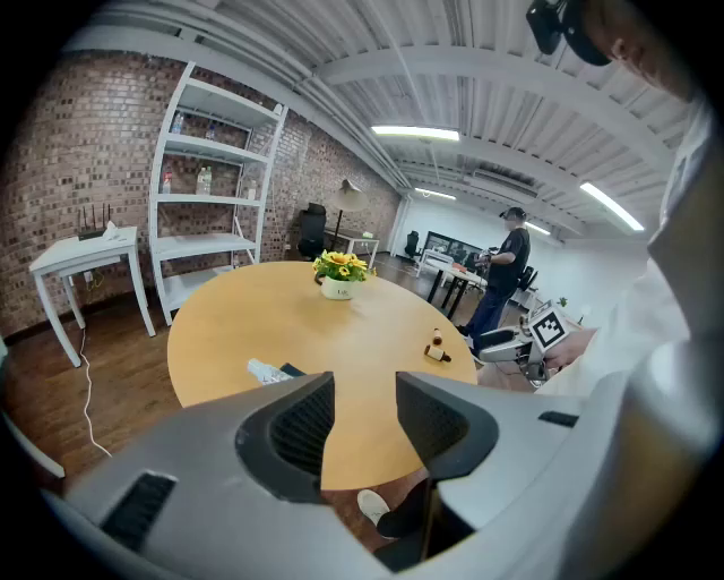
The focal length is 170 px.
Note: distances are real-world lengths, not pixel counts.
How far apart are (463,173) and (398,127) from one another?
8.211ft

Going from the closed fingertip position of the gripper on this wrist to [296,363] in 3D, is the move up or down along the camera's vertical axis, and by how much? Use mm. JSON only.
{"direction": "down", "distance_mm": 118}

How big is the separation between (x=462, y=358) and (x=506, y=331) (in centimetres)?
20.3

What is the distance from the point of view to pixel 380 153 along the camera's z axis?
318.3 cm

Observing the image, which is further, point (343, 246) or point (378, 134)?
point (343, 246)

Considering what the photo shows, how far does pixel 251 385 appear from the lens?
25.6cm

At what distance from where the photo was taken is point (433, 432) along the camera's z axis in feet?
0.240

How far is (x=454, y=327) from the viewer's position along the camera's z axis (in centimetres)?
68.5

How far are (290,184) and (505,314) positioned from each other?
551.4cm

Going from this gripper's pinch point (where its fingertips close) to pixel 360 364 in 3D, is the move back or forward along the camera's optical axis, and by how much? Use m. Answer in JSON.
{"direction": "forward", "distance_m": 0.280}

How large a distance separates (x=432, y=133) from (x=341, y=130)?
174.5 cm

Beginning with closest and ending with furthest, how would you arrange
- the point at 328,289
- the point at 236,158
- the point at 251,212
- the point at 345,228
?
the point at 328,289 → the point at 236,158 → the point at 251,212 → the point at 345,228

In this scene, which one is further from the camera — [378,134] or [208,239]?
[378,134]

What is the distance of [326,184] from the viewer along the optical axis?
2.823 m

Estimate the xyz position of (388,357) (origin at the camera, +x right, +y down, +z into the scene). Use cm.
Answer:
(6.2, 19.5, 43.7)

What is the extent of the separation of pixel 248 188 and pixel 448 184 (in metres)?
4.956

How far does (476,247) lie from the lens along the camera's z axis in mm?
5031

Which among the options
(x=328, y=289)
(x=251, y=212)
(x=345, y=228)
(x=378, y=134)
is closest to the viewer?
(x=328, y=289)

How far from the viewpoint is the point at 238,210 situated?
172.6cm

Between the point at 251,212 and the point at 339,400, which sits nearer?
the point at 339,400

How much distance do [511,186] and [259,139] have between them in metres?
4.404

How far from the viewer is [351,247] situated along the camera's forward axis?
2.946 m

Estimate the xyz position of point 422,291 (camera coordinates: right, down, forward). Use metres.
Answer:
(1.258, 0.147, 3.664)

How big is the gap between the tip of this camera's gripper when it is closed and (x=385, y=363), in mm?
341

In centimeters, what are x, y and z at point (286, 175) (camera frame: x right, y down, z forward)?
(-113.8, -159.1, 209.1)

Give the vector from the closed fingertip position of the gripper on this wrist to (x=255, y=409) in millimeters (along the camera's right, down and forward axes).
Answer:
(-55, 0, -54)

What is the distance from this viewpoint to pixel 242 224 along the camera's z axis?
185.7cm
